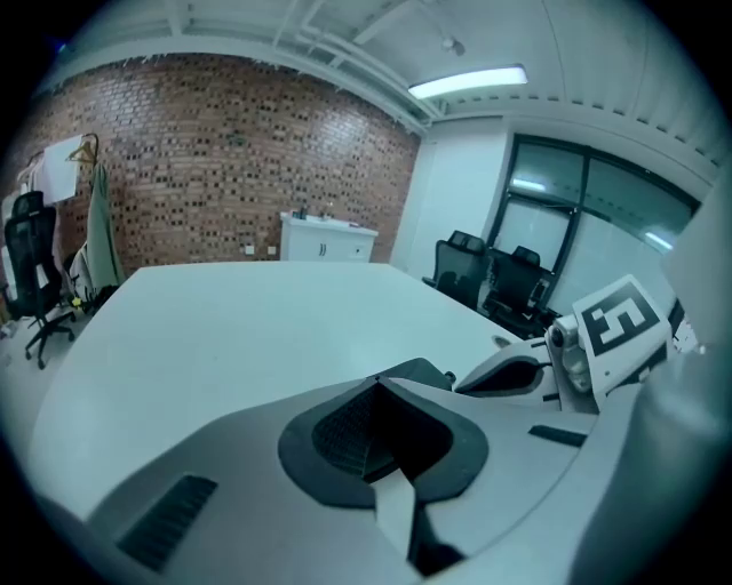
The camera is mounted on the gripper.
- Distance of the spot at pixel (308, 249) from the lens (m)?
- 1.58 metres.
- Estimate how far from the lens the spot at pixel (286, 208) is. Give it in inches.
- 65 inches.
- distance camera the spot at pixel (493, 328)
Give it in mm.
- 374 millimetres.
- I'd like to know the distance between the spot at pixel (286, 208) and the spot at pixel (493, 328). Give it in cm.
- 205 centimetres.
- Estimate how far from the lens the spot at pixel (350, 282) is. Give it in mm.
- 439 millimetres.
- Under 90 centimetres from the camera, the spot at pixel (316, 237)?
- Nope.
